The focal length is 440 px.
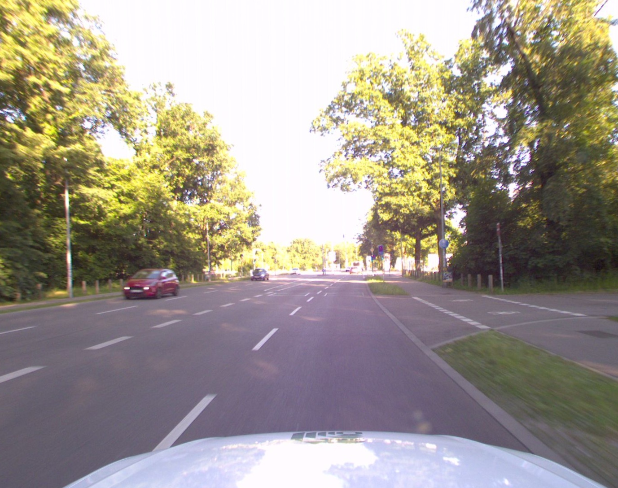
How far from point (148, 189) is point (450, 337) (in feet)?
125

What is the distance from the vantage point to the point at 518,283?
21523 millimetres

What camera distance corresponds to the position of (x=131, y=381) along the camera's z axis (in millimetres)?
5885

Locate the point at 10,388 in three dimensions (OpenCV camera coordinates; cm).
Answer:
(-379, 182, 556)

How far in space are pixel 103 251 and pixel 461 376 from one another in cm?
3377

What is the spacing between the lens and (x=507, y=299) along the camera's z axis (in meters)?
16.6

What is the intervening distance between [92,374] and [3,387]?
1034 millimetres

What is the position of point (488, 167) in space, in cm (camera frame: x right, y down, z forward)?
(913, -379, 2195)

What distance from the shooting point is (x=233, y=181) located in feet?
184

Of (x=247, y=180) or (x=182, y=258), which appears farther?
(x=247, y=180)

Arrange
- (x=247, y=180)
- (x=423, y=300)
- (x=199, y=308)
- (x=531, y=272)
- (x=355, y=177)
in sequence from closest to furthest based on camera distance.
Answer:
(x=199, y=308) → (x=423, y=300) → (x=531, y=272) → (x=355, y=177) → (x=247, y=180)

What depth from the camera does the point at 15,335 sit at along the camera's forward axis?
1010 centimetres

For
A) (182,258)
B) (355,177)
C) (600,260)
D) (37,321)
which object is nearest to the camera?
(37,321)

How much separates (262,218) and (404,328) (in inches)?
2057

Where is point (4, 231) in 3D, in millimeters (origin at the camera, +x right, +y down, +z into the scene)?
(-14233, -540, 20867)

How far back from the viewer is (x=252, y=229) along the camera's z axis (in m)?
56.9

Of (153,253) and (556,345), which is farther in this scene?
(153,253)

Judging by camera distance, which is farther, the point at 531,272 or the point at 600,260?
the point at 600,260

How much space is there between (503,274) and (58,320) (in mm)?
19889

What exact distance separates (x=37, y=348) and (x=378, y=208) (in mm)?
36027

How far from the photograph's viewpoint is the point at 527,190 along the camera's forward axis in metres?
20.5

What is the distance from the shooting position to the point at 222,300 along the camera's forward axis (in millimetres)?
20508

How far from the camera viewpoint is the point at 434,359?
7073 millimetres
